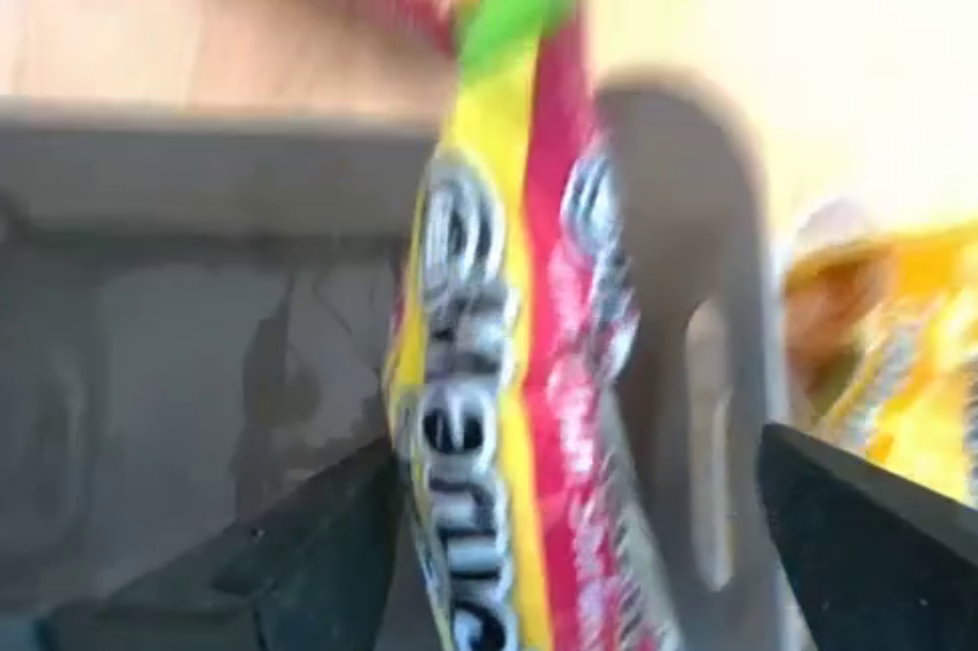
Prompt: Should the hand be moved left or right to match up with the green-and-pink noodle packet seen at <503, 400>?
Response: Left

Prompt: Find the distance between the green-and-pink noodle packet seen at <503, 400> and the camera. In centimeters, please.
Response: 8.6 centimetres

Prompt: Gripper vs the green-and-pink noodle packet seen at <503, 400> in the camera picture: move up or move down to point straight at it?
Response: Up

